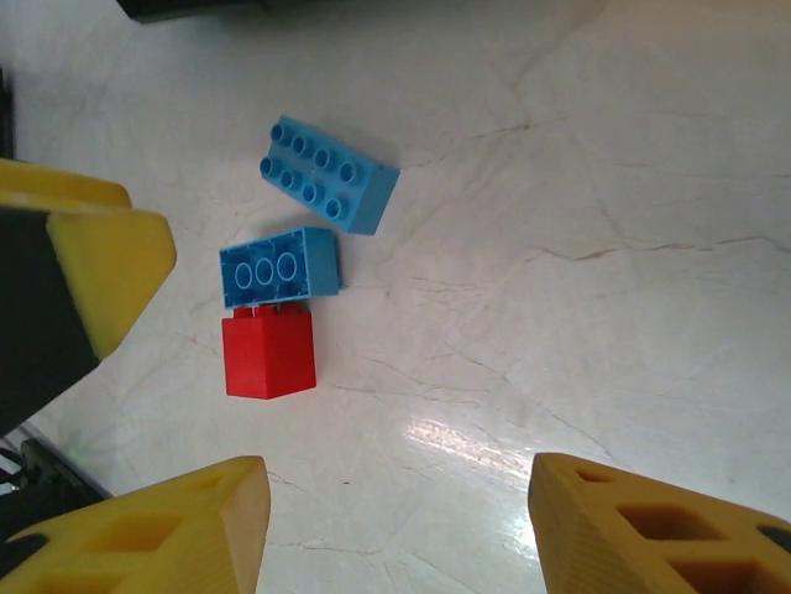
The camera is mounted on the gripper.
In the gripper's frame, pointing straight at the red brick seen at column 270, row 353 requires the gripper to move down.
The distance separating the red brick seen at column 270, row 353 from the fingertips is 14.5 cm.
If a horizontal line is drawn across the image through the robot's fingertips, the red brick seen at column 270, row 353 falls above it.
